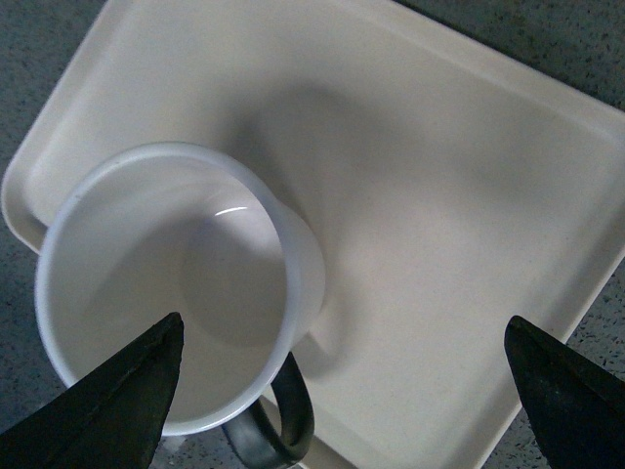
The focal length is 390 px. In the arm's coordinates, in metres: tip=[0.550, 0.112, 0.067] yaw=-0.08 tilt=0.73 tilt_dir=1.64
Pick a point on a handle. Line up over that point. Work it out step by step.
Handle: pixel (257, 444)
Spot straight below the gripper: (351, 322)
Gap right in the image ≈ -0.028 m
Gap up in the image ≈ -0.037 m
Image right, in the arm's axes = (cos(yaw), sin(yaw)) = (cos(-0.08), sin(-0.08)) = (0.997, -0.080)
Image up, in the arm's axes = (-sin(yaw), cos(yaw)) = (0.080, 0.997)
Move = gap right × image right + gap up × image up = -0.028 × (0.997, -0.080) + (-0.037) × (0.080, 0.997) = (-0.031, -0.035) m
Goal = tip + move = (0.550, 0.112) + (-0.031, -0.035) = (0.519, 0.077) m
Length of the move = √((-0.031)² + (-0.035)²) = 0.047 m
Lined up already (within 0.02 m)? 0.047 ≥ 0.02, so no
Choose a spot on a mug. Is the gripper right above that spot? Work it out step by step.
Mug: pixel (148, 222)
Spot straight below the gripper: (351, 322)
Gap right in the image ≈ -0.084 m
Gap up in the image ≈ 0.039 m
Image right, in the arm's axes = (cos(yaw), sin(yaw)) = (cos(-0.08), sin(-0.08)) = (0.997, -0.080)
Image up, in the arm's axes = (-sin(yaw), cos(yaw)) = (0.080, 0.997)
Move = gap right × image right + gap up × image up = -0.084 × (0.997, -0.080) + 0.039 × (0.080, 0.997) = (-0.081, 0.046) m
Goal = tip + move = (0.550, 0.112) + (-0.081, 0.046) = (0.469, 0.158) m
Length of the move = √((-0.081)² + 0.046²) = 0.093 m
Lined up (within 0.02 m)? 0.093 ≥ 0.02, so no
